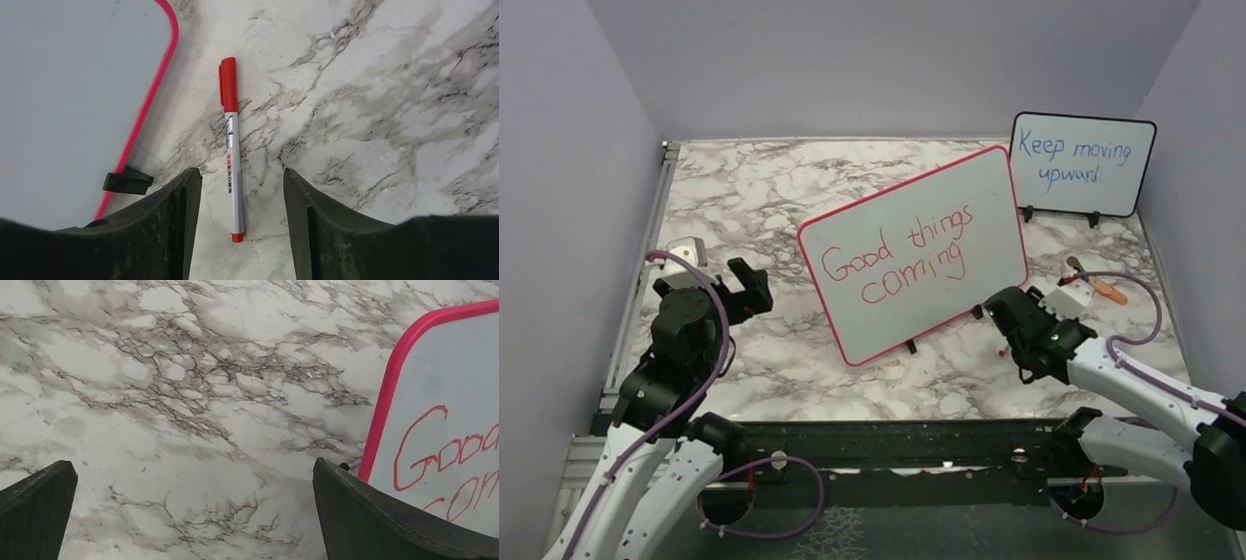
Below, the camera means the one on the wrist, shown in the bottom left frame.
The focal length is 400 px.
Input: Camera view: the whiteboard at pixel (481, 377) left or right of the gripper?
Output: Should be right.
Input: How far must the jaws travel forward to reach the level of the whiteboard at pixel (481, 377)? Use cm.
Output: 8.8 centimeters.
